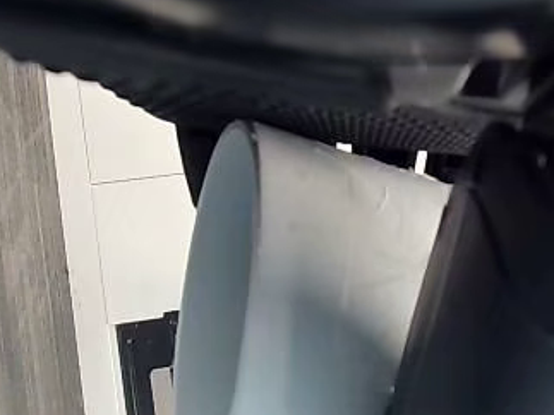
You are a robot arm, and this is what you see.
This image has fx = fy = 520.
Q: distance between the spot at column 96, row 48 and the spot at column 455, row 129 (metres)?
~0.057 metres
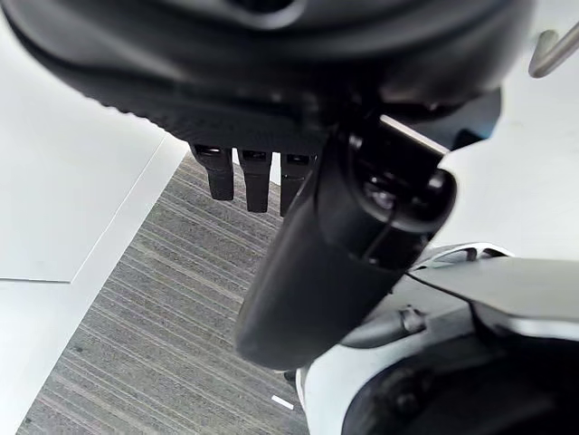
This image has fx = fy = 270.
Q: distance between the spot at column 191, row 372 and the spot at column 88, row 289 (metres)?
~0.284 metres
